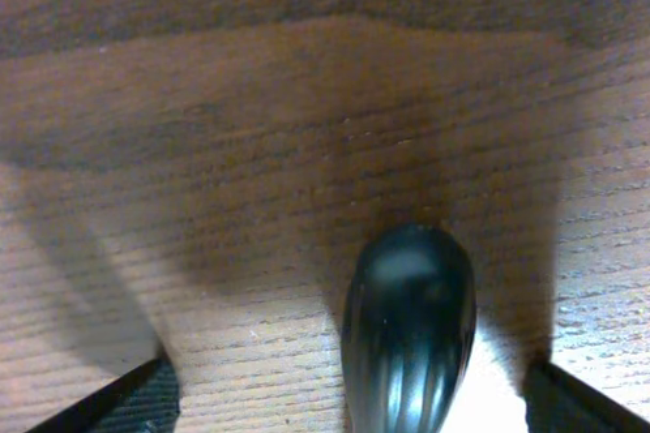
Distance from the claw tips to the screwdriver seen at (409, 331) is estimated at 39 mm.
